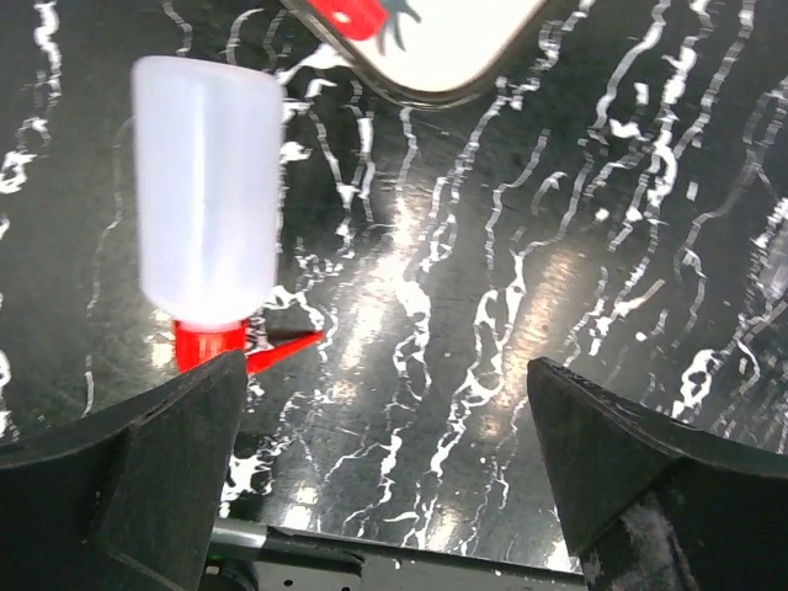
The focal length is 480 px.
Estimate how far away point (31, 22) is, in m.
0.207
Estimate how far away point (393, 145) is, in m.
0.249
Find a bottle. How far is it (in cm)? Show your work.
Pixel: (206, 116)
Edge pixels: (138, 213), (277, 213)
Apparent size = 277 - 138 = 139 px
True size ~ 5.7 cm
Distance from the camera = focal length * true size / apparent size = 480 * 5.7 / 139 = 19.7 cm
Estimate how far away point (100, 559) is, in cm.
7.3
